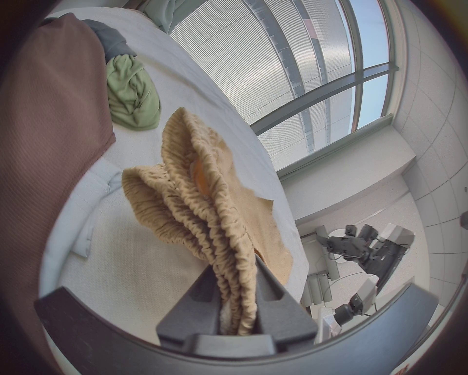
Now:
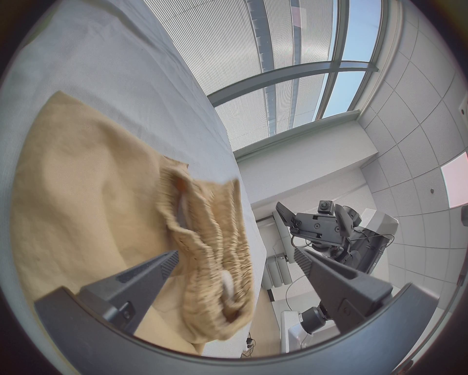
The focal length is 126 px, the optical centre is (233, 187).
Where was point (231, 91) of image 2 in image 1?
[270, 120]
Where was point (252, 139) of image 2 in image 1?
[292, 158]
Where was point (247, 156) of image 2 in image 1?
[289, 175]
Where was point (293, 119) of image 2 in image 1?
[330, 132]
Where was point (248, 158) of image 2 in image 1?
[291, 177]
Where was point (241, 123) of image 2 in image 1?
[281, 146]
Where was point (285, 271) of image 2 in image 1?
[326, 288]
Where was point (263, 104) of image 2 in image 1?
[299, 124]
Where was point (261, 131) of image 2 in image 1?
[300, 150]
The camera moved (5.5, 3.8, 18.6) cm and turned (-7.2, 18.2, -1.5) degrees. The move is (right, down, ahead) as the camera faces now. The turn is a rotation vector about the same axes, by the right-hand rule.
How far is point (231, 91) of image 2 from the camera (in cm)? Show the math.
Same point in image 1: (270, 120)
Lens distortion: too large to triangulate
Depth: about 109.8 cm
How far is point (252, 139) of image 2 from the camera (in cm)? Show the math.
Same point in image 1: (292, 158)
Lens distortion: small
Without the rotation = (292, 158) rotated by (7.2, -18.2, 1.5) degrees = (250, 145)
Shift in y = 145 - 139 = 6 px, too small to triangulate
Depth: about 191.0 cm
